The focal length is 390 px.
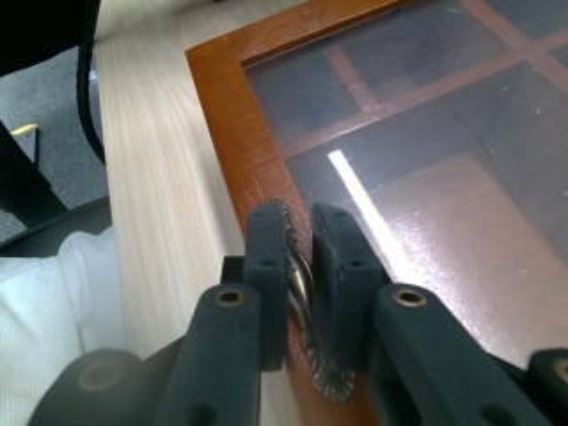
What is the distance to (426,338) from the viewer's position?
6.2 centimetres

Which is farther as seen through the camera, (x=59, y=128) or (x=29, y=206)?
(x=59, y=128)

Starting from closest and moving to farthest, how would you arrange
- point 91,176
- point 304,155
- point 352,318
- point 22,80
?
point 352,318
point 304,155
point 91,176
point 22,80

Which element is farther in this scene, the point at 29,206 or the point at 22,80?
the point at 22,80

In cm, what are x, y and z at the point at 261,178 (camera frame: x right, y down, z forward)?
(-1.0, -1.5, 16.2)

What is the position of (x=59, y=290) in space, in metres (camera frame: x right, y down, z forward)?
(-0.175, 0.060, 0.290)

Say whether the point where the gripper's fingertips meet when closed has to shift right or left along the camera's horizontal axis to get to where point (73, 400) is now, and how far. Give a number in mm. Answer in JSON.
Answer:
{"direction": "left", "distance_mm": 31}

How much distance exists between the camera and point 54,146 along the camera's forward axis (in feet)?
4.412

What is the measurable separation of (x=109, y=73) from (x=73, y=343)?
0.208m

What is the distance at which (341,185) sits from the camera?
0.179 metres

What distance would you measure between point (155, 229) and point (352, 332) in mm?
162

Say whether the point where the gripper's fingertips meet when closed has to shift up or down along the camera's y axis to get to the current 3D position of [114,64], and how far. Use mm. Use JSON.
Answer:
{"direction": "up", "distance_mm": 127}

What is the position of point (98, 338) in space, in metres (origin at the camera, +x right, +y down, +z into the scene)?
(-0.133, 0.090, 0.269)

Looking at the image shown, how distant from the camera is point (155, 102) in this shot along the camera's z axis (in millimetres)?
271

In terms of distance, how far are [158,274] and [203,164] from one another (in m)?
0.072

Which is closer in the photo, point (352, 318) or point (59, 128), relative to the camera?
point (352, 318)

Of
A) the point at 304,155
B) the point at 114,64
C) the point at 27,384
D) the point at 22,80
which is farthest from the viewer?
the point at 22,80

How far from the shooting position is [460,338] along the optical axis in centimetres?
6.2

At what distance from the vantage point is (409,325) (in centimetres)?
6.5

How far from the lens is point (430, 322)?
2.59 inches

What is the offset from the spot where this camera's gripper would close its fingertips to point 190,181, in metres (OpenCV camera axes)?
(-0.058, -0.025, 0.116)

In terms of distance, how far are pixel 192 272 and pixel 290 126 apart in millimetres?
90

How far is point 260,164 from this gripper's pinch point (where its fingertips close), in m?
0.061

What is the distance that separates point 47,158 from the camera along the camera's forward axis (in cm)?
131.9

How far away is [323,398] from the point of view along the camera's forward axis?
0.090 meters

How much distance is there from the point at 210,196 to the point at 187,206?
0.015 meters

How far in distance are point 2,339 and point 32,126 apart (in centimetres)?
145.2
